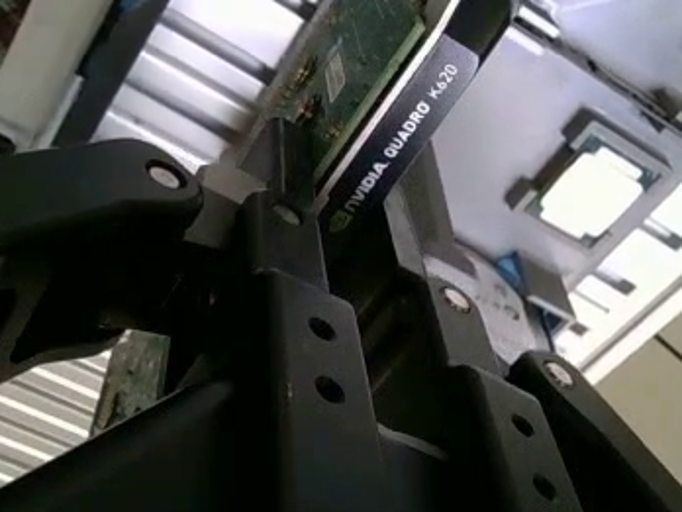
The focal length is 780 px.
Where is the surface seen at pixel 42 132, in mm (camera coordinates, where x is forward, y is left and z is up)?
(213, 85, 35)

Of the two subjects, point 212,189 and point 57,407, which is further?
point 57,407

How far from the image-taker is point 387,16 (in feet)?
0.44

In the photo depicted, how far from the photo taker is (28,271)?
8.6 centimetres

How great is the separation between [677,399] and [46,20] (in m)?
1.94

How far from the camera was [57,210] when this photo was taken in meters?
0.09

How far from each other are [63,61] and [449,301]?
5.23 inches

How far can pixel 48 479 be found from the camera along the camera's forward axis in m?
0.07

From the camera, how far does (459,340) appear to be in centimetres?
11.1

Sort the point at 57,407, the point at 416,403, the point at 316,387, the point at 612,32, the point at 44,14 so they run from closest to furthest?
the point at 316,387, the point at 416,403, the point at 44,14, the point at 612,32, the point at 57,407

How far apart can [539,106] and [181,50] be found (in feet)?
0.59

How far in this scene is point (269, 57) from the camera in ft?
1.23

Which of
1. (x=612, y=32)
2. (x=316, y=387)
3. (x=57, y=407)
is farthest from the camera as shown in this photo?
(x=57, y=407)

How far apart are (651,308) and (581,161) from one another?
13.4 cm

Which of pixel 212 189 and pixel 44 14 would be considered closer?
pixel 212 189

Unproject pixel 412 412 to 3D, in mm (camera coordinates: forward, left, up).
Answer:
(107, -9, -21)

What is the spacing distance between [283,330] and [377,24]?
0.07m

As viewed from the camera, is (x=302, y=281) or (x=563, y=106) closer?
(x=302, y=281)

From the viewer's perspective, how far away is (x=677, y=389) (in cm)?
186.2

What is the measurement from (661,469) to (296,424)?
0.06 meters

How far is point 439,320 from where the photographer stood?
114 millimetres

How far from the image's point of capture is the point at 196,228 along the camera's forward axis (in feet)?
0.36

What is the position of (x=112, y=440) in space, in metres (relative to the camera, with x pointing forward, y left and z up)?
(0.073, 0.022, -0.017)
